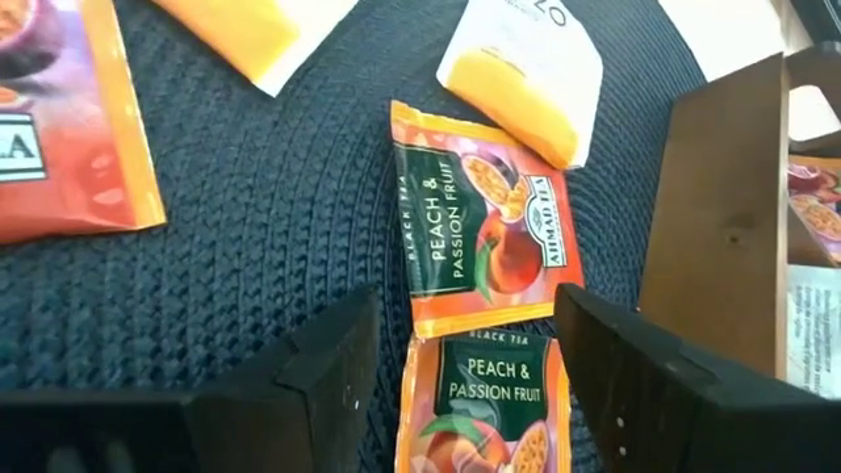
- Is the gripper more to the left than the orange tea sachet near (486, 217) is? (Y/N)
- Y
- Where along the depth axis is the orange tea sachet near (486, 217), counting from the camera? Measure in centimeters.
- 13.0 cm
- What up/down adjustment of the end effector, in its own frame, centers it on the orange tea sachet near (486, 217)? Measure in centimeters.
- up: 1.5 cm
